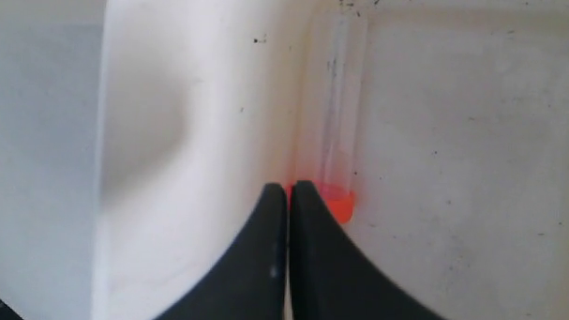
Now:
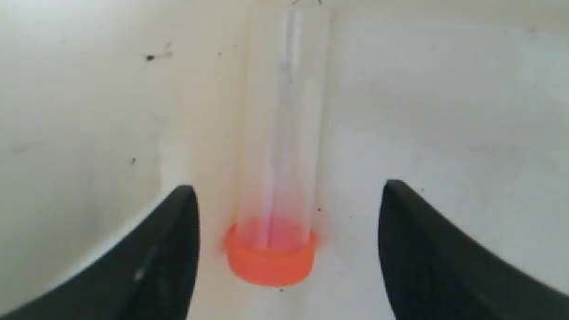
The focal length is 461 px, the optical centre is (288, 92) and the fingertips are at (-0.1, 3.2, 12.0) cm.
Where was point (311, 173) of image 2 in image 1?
[351, 144]
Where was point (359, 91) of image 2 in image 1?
[387, 80]
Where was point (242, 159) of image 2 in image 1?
[300, 132]
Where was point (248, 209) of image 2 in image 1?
[306, 170]
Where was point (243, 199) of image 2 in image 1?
[300, 163]
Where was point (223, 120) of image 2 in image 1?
[289, 99]
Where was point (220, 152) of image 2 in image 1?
[286, 123]
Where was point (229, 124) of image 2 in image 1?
[292, 103]
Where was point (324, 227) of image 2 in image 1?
[360, 187]
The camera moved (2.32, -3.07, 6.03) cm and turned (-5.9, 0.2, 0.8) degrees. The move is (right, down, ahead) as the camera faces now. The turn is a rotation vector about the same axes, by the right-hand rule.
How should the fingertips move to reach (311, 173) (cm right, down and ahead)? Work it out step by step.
In image 1: (351, 144)
Lens distortion: small
Without the rotation = (351, 144) rotated by (5.9, -0.2, -0.8) degrees = (349, 95)
Parallax in y = 95 - 173 = -78 px
Pixels from centre = 95 - 92 = 3 px
Depth = (focal length * move down - pixels from centre * move ahead) / parallax = (461 * (-3.07) - 3 * 6.03) / (-78) = (-1415.27 - 18.09) / (-78) = -1433.36 / (-78) = 18.4 cm
Right of the camera = (x - centre x) * depth / focal length = (311 - 288) * 18.4 / 461 = 0.9 cm
Down from the camera = (y - centre y) * depth / focal length = (173 - 92) * 18.4 / 461 = 3.2 cm
From the fingertips = (right, down, depth) - fingertips = (0.9, 3.2, 18.4) - (-0.1, 3.2, 12.0) = (1.0, 0.0, 6.4) cm
If I closed now, would that point be between the fingertips? no
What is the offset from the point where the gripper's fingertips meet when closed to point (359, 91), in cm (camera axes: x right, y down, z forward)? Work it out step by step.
In image 1: (387, 80)
Lens distortion: small
Without the rotation = (387, 80) rotated by (5.9, -0.2, -0.8) degrees = (386, 31)
Parallax in y = 31 - 91 = -60 px
Pixels from centre = 31 - 92 = -61 px
Depth = (focal length * move down - pixels from centre * move ahead) / parallax = (461 * (-3.07) - (-61) * 6.03) / (-60) = (-1415.27 - (-367.83)) / (-60) = -1047.44 / (-60) = 17.5 cm
Right of the camera = (x - centre x) * depth / focal length = (359 - 288) * 17.5 / 461 = 2.7 cm
Down from the camera = (y - centre y) * depth / focal length = (91 - 92) * 17.5 / 461 = 0.0 cm
From the fingertips = (right, down, depth) - fingertips = (2.7, 0.0, 17.5) - (-0.1, 3.2, 12.0) = (2.8, -3.2, 5.5) cm
If I closed now, would that point be between the fingertips? no
